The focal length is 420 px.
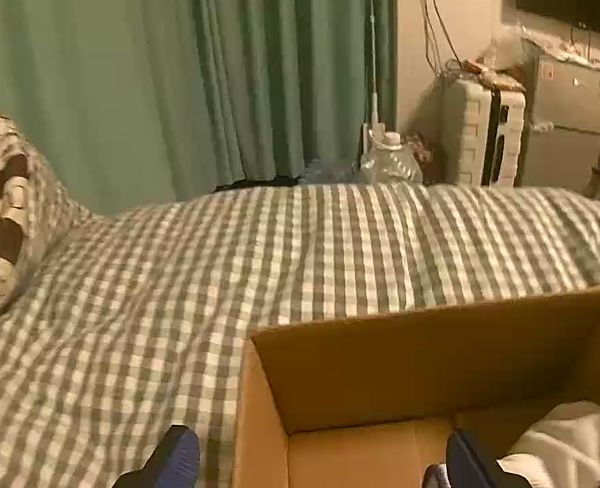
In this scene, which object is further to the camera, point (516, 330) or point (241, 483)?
point (516, 330)

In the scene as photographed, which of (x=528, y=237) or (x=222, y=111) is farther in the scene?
(x=222, y=111)

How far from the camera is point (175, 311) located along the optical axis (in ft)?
1.197

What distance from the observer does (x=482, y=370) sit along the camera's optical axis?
0.231 metres

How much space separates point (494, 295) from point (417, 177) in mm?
1258

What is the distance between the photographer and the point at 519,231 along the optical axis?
40.8 cm

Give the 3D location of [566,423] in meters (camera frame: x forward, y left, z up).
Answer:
(0.174, -0.143, -0.089)

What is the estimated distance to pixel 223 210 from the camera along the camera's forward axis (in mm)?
518

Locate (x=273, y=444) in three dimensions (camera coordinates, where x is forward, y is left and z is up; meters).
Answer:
(0.220, 0.016, -0.114)

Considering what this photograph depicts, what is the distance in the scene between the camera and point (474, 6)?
1650 millimetres

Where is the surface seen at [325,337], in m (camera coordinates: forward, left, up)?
(0.212, -0.013, -0.048)

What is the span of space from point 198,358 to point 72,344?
127mm

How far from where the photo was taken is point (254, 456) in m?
0.178

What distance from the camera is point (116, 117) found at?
44.74 inches

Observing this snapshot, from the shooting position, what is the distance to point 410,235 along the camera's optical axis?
17.10 inches

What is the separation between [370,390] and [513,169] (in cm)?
168.9

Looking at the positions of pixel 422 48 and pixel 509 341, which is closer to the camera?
pixel 509 341

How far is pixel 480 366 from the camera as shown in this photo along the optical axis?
9.01 inches

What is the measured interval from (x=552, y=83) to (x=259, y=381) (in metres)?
1.806

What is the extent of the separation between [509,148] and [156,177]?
1390mm

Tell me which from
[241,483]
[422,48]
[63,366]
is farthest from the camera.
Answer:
[422,48]

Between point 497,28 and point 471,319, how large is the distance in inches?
79.97

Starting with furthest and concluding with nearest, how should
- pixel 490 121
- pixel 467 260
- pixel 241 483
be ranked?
pixel 490 121, pixel 467 260, pixel 241 483
